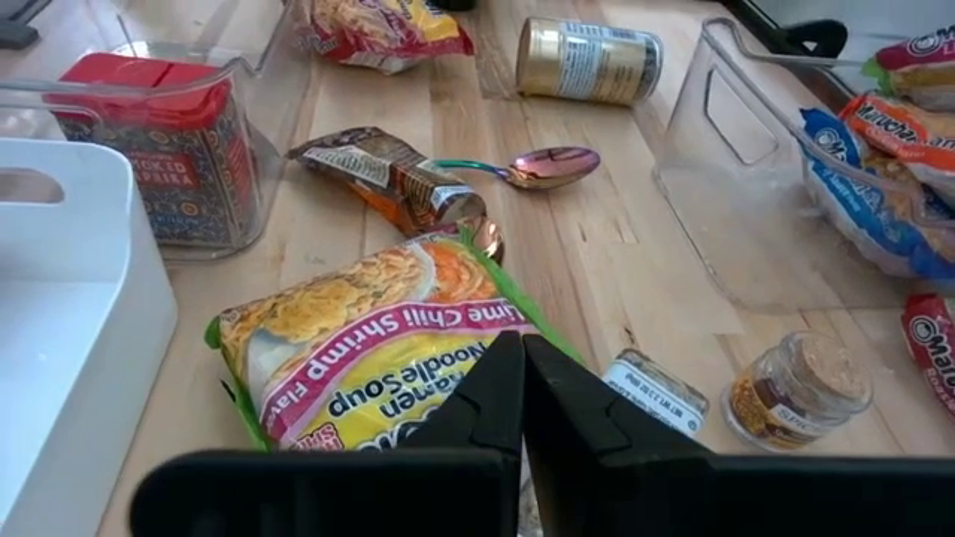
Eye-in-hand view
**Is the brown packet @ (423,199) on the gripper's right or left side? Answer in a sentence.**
Pretty sure it's left.

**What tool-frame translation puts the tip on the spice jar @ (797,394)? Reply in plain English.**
To get to the spice jar @ (797,394): 126 mm right, 66 mm down and 78 mm forward.

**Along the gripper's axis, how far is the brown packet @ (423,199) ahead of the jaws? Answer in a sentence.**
It's 174 mm.

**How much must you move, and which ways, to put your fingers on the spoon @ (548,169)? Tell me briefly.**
37 mm right, 5 mm up and 233 mm forward.

